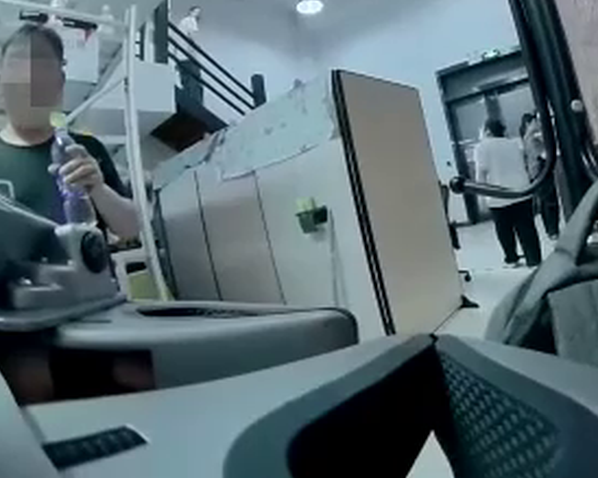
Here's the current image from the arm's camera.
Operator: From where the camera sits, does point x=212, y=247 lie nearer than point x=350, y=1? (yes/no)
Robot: yes
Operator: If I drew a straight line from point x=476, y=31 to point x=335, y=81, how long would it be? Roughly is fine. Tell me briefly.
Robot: Approximately 3.9 metres.
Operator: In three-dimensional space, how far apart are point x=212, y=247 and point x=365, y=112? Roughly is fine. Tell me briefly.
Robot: Best guess: 1.8 metres.
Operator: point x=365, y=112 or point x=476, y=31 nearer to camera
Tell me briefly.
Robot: I'd say point x=365, y=112.
